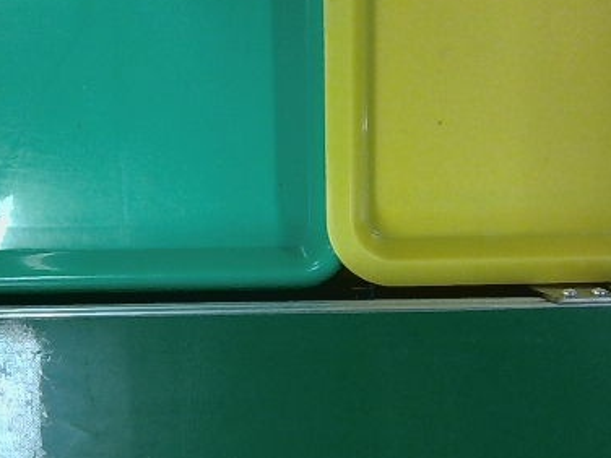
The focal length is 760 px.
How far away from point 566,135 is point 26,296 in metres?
0.312

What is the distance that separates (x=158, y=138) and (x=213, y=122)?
3.2 centimetres

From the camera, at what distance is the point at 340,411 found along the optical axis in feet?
1.217

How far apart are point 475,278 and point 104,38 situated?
0.240 m

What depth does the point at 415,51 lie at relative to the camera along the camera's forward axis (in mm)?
422

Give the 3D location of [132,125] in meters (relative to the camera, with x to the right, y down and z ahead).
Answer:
(-0.096, -0.057, 0.424)

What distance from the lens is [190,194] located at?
428 millimetres

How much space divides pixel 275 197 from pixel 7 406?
180 mm

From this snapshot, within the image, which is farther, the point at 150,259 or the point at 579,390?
the point at 150,259

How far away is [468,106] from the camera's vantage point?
1.398 feet

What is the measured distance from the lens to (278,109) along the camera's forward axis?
425mm

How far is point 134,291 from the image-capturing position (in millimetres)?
415

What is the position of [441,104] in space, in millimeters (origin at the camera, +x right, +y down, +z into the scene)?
(74, -68, 426)

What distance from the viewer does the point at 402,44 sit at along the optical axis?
422mm

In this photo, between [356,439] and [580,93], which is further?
[580,93]

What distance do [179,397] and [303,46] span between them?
0.200 metres

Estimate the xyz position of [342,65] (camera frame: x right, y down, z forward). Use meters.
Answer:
(0.019, -0.083, 0.396)

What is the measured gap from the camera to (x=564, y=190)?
1.416 ft

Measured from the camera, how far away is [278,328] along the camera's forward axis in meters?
0.366

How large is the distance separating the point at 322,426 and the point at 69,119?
21.8 centimetres

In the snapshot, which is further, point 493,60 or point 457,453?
point 493,60
